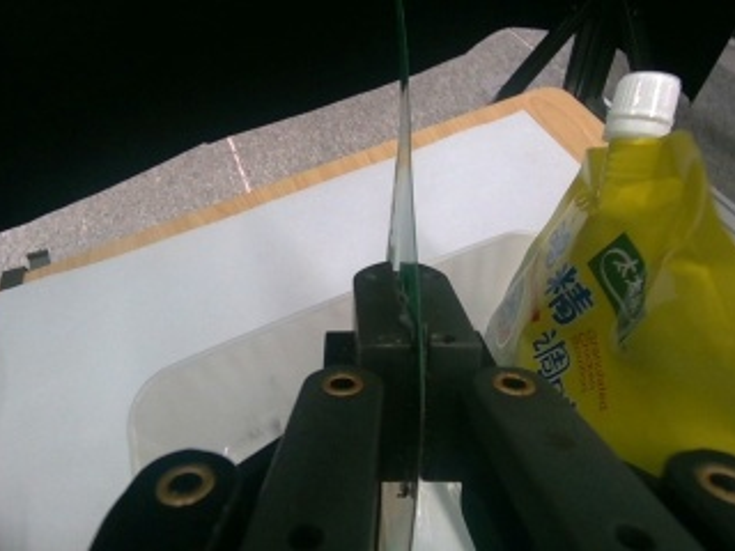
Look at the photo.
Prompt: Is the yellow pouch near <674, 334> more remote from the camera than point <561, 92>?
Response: no

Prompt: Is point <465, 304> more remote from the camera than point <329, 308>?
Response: yes

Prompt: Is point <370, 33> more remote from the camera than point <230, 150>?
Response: no

